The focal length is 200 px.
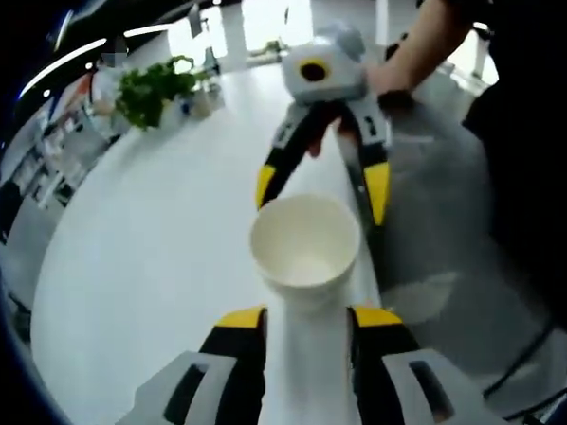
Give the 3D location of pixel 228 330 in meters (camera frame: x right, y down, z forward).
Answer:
(-0.027, 0.053, 0.079)

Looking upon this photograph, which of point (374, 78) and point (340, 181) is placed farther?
point (340, 181)

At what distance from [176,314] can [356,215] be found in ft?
0.92

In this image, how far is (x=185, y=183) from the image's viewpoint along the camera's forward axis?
1.259 ft

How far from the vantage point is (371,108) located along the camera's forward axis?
0.16 meters

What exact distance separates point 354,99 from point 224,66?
495.2 centimetres

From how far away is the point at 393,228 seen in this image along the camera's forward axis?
23.5cm

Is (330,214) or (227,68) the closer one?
(330,214)

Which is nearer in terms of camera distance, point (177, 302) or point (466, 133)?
point (466, 133)

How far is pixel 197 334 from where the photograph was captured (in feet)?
0.63

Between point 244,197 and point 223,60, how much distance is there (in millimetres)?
4864

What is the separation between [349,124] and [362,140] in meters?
0.07

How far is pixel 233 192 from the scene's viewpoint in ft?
1.11

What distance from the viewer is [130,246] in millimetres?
296

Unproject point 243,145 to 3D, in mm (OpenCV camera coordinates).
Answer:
(-95, -155, 443)

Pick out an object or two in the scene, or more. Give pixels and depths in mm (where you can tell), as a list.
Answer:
- white round table [158,254]: 276 mm
- green potted plant [149,92]

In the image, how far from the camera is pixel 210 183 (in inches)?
14.50

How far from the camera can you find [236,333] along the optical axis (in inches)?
3.01
